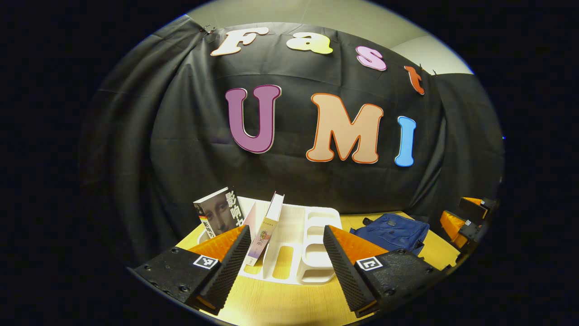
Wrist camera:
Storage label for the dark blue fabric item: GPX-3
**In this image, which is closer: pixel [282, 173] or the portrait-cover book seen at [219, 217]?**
The portrait-cover book seen at [219, 217].

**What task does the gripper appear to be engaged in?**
The gripper appears to be handling books at a white rack on the table.

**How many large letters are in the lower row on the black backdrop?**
There are three letters in the lower row.

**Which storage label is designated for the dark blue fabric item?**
The dark blue fabric item is designated for GPX-3.

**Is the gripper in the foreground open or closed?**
The gripper is open, with its two fingers apart.

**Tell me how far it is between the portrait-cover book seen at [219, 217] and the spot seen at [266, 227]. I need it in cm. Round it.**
14 cm.

